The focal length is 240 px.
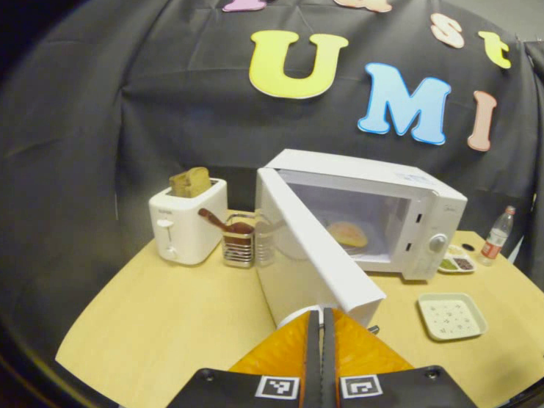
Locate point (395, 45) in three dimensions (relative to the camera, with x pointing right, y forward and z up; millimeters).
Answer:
(426, 614, 707)

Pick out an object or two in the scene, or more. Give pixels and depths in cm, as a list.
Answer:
- microwave [397,221]: 49.5 cm
- toaster [188,224]: 48.0 cm
- bottle [496,235]: 48.2 cm
- wooden table [180,312]: 38.8 cm
- food [348,235]: 59.5 cm
- small square dish [452,315]: 34.6 cm

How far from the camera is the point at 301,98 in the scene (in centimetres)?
72.4

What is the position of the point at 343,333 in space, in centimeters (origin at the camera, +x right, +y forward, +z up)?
(3.3, 10.0, -7.7)

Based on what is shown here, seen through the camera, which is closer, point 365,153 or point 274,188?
point 274,188

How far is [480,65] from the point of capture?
0.55 metres

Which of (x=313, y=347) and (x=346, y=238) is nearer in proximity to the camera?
(x=313, y=347)

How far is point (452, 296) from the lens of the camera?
39.8 centimetres

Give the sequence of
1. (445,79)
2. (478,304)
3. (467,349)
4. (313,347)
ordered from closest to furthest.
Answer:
(313,347) → (467,349) → (478,304) → (445,79)

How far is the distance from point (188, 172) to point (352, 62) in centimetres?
69.6

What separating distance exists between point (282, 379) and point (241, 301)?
0.41m

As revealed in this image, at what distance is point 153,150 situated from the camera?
2.600ft

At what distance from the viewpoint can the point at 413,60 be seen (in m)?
0.62

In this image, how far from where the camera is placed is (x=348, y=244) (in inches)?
22.95

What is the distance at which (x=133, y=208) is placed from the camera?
2.876 feet

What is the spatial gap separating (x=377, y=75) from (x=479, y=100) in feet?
1.65

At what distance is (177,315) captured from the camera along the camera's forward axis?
0.38 m

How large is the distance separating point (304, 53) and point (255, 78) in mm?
205
